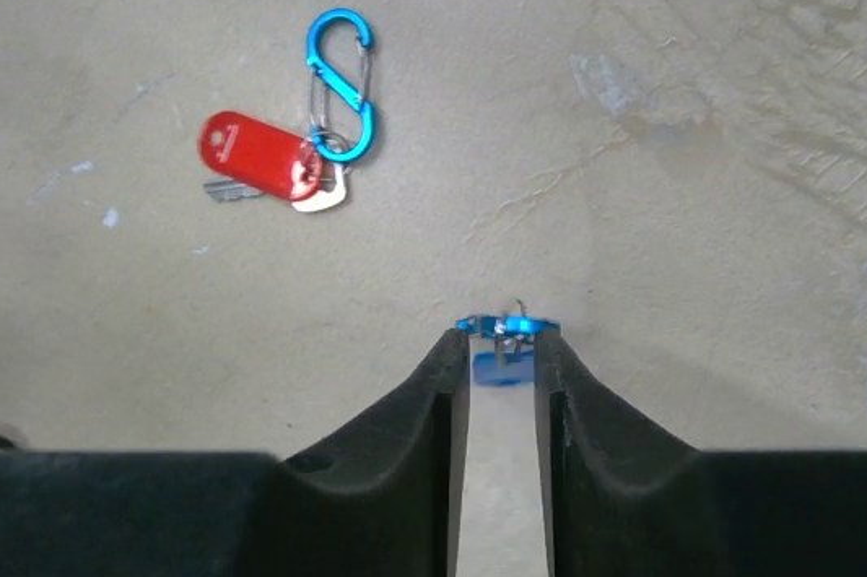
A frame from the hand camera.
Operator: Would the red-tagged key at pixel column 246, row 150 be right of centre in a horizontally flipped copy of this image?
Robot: Yes
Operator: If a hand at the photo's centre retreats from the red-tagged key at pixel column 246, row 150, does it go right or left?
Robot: Right
